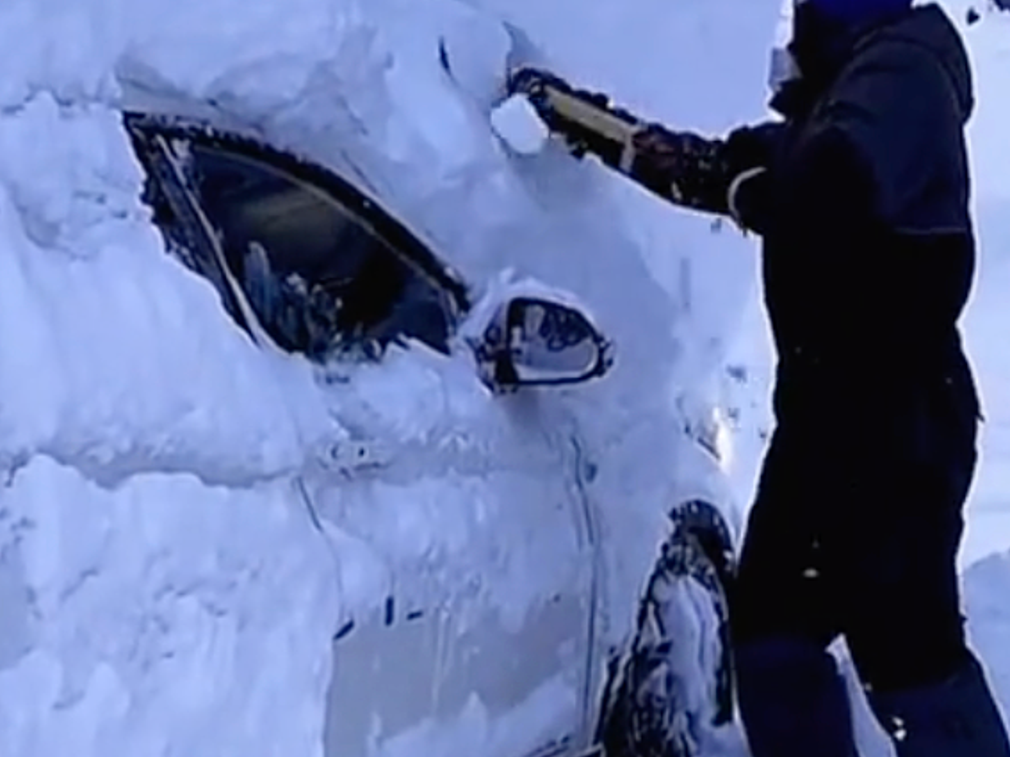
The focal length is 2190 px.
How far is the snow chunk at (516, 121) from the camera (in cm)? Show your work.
Opposite edges: (499, 102), (541, 151)
True span ~ 13.6 cm
Apparent span = sqrt((541 - 499)**2 + (151 - 102)**2) = 65 px
Depth = focal length * true span / apparent span = 2190 * 13.6 / 65 = 458.2 cm
